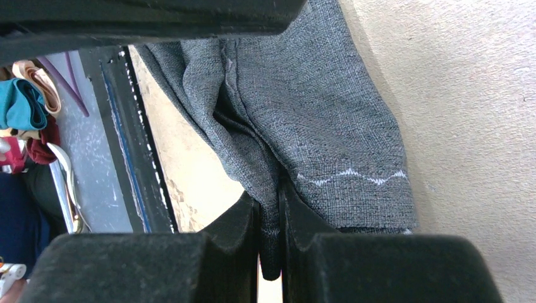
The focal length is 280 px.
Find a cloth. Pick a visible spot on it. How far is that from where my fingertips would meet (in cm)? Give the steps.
Where the fingertips would meet: at (270, 184), depth ≈ 15.0 cm
Cloth: at (274, 95), depth ≈ 13.9 cm
Ahead = object depth − fingertip depth = 13.9 − 15.0 = -1.1 cm
Right of the fingertips ≈ 0.2 cm
Down from the fingertips ≈ -4.6 cm
Distance = √(ahead² + right² + down²) = √((-1.1)² + 0.2² + (-4.6)²) = 4.7 cm
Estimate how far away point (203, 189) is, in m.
0.250
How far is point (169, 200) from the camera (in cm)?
30.2
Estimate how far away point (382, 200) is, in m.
0.117
